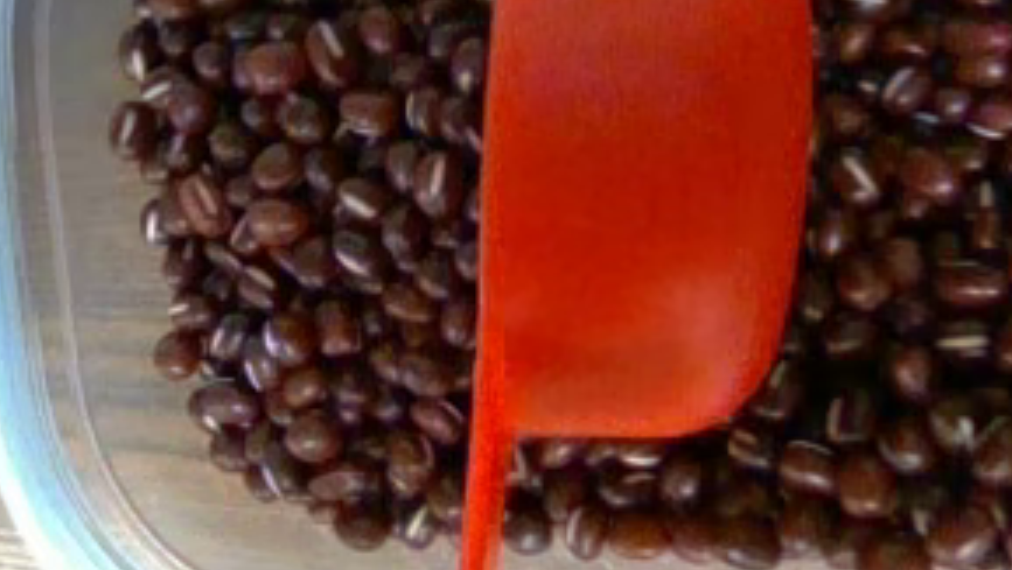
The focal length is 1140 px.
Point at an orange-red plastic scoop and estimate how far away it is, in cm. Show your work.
Pixel: (649, 120)
Endpoints: (479, 266), (790, 284)
Size in the image = sqrt((790 - 479)**2 + (284 - 266)**2) = 312 px
True size ~ 2.8 cm
Depth = focal length * true size / size in the image = 1140 * 2.8 / 312 = 10.2 cm
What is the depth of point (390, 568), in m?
0.148
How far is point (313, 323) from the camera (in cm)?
14.6
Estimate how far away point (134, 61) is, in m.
0.152
